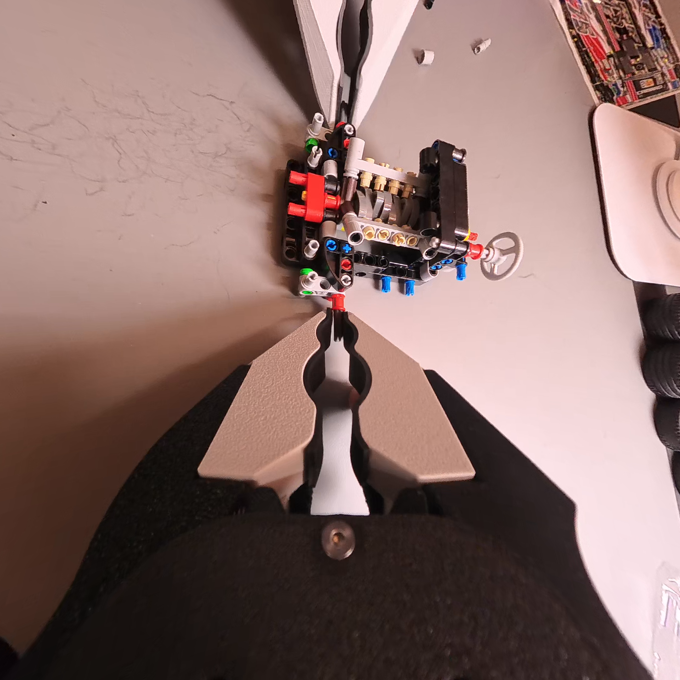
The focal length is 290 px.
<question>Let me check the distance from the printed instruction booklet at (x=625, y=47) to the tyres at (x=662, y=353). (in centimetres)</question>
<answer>My estimate is 31.8 centimetres.</answer>
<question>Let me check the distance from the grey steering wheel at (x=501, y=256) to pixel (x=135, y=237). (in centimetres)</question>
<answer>My estimate is 17.8 centimetres.</answer>
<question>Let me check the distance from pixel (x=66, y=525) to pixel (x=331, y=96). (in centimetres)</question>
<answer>My estimate is 22.7 centimetres.</answer>
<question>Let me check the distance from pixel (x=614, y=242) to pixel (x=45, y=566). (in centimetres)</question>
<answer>My estimate is 40.6 centimetres.</answer>
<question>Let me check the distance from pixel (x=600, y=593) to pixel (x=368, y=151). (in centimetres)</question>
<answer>My estimate is 33.0 centimetres.</answer>
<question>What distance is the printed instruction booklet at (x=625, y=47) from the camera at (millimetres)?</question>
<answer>Somewhere near 292 millimetres.</answer>
